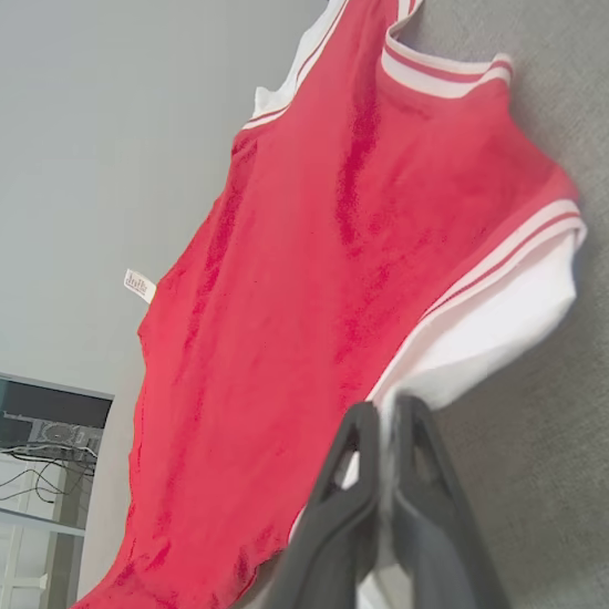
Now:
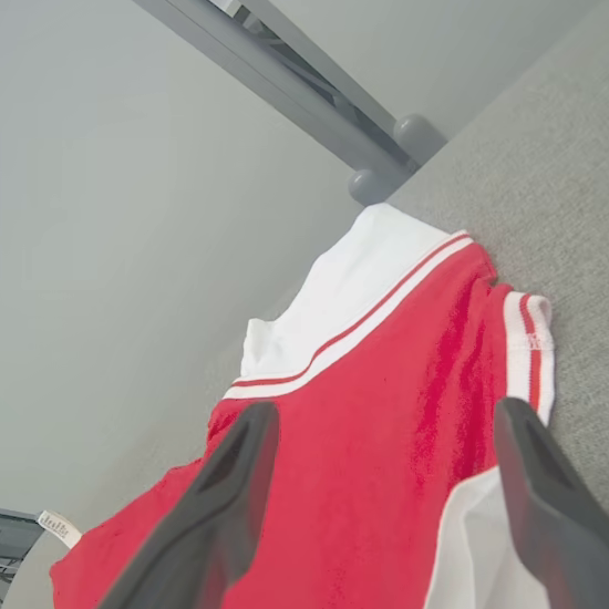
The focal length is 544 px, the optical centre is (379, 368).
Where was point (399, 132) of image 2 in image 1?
out of view
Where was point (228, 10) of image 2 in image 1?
out of view
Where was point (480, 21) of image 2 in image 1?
out of view
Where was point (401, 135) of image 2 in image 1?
out of view
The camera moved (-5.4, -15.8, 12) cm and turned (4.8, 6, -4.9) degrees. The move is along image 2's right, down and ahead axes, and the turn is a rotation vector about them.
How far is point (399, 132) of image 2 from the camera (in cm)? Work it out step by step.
In image 1: out of view, so can't triangulate
Depth ≈ 58.8 cm
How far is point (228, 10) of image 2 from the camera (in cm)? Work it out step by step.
In image 1: out of view, so can't triangulate
Depth ≈ 48.6 cm
